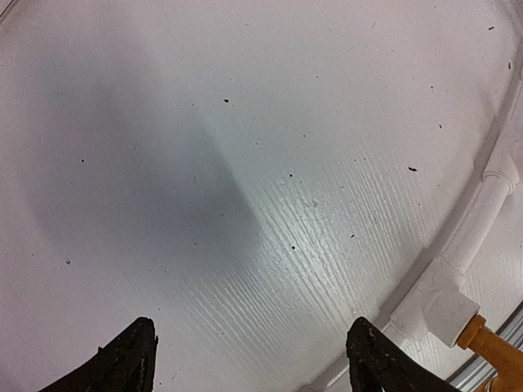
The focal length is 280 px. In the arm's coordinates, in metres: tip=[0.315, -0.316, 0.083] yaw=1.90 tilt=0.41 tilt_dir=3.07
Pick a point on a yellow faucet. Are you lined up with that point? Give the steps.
Yellow faucet: at (476, 338)
Spot straight below the gripper: (234, 263)
Error right in the image ≈ 0.157 m
Error up in the image ≈ -0.053 m
Image right, in the arm's axes = (cos(yaw), sin(yaw)) = (cos(1.90), sin(1.90)) = (-0.323, 0.946)
Image up, in the arm's axes = (-sin(yaw), cos(yaw)) = (-0.946, -0.323)
Move = error right × image right + error up × image up = 0.157 × (-0.323, 0.946) + (-0.053) × (-0.946, -0.323) = (-0.001, 0.166) m
Target = tip + move = (0.315, -0.316) + (-0.001, 0.166) = (0.314, -0.150) m
Length of the move = √((-0.001)² + 0.166²) = 0.166 m
Lined up (within 0.02 m)? 0.166 ≥ 0.02, so no
